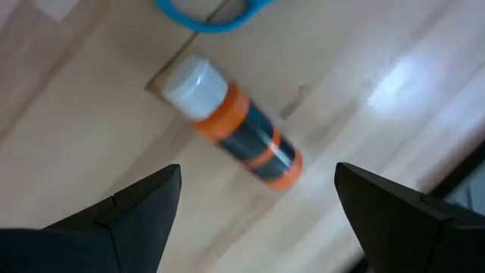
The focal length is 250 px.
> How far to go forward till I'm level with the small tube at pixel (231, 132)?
Roughly 1.1 in.
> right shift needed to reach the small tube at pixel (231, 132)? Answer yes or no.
no
